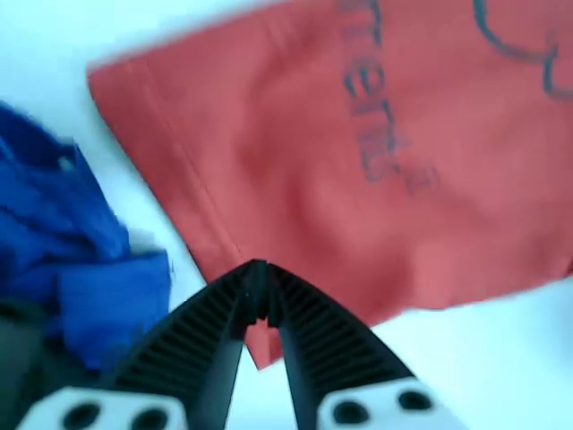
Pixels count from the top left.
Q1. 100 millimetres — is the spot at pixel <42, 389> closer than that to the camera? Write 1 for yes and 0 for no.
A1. 0

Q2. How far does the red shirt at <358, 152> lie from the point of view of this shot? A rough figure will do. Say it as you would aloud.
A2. One hundred fifty-seven millimetres

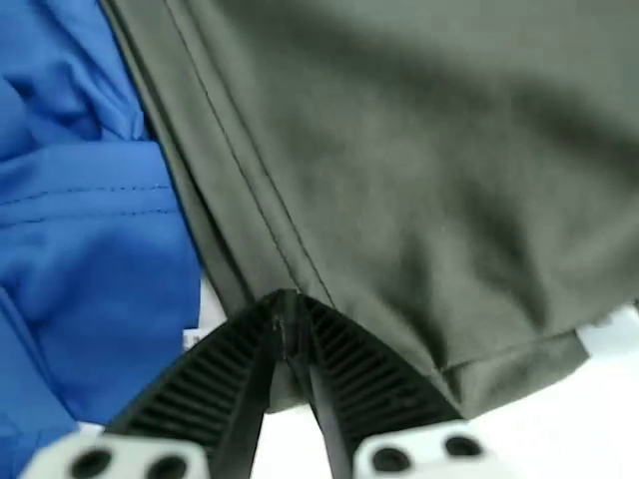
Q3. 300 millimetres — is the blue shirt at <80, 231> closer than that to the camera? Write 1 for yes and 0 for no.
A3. 1

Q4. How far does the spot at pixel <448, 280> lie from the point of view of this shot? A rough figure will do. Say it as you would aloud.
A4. One hundred thirty-one millimetres

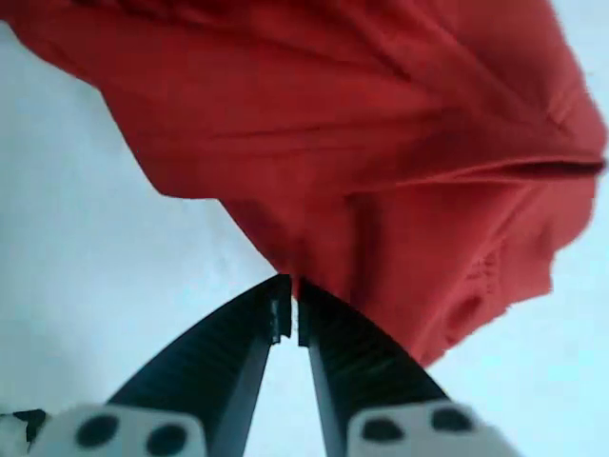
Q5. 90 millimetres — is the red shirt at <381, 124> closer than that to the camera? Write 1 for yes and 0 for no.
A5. 0

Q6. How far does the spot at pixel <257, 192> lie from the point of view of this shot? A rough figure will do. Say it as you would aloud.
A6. One hundred forty-three millimetres

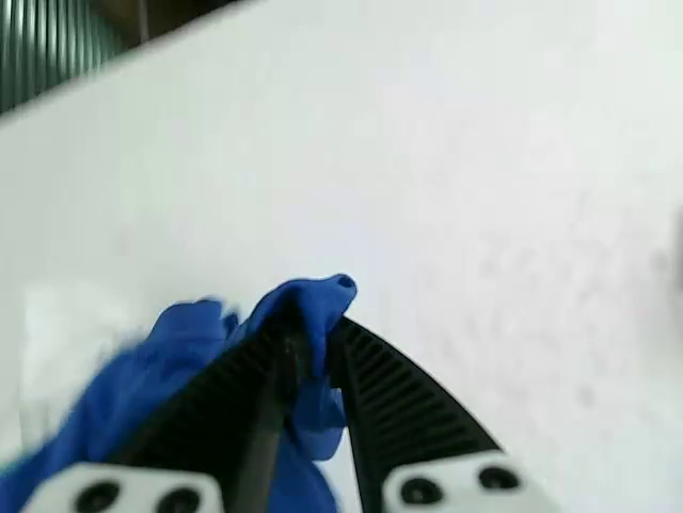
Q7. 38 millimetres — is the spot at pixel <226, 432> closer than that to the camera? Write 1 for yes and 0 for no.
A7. 0

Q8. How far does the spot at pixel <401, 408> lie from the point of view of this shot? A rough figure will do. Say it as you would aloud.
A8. Ninety-four millimetres

